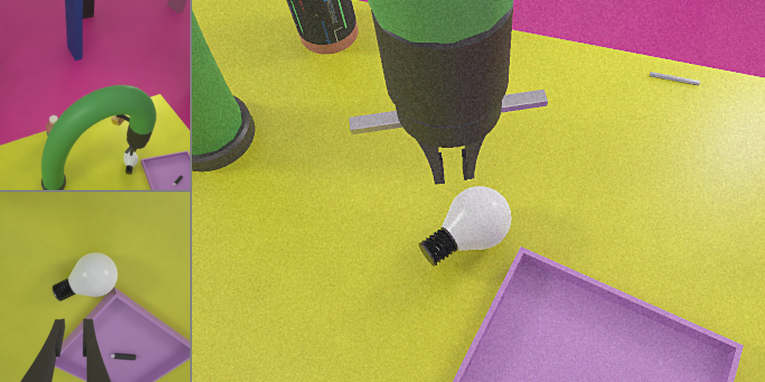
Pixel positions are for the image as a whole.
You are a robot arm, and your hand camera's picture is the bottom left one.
Question: From fingertips to the tray, what's the distance? Reply in plain English.
Answer: The tray is 194 millimetres away.

Question: Report the distance the bulb lies ahead of the fingertips along the gripper's heading. Reply in plain English.
Answer: Roughly 61 millimetres ahead of the tips.

Question: whats the distance gripper tips -> the plug
Reply in plain English.
Answer: I'd put it at 217 millimetres.

Question: How much should the claw move across and up or down to aim at the bulb? Reply in plain English.
Answer: Just 13 millimetres right and 15 millimetres up.

